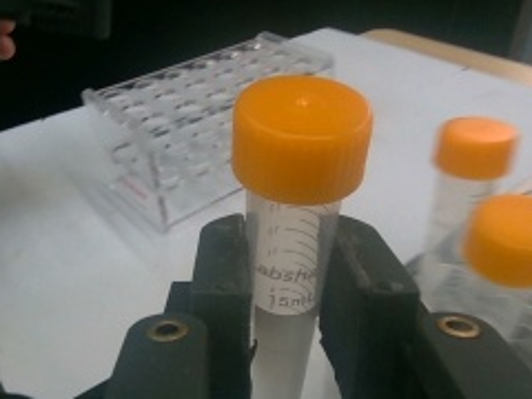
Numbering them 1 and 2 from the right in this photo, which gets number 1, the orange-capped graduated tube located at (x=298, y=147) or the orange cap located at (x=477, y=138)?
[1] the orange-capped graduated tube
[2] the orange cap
2
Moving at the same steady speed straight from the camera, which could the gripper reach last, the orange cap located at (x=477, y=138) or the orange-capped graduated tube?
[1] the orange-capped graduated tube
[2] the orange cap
2
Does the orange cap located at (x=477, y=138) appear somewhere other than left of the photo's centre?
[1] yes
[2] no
1
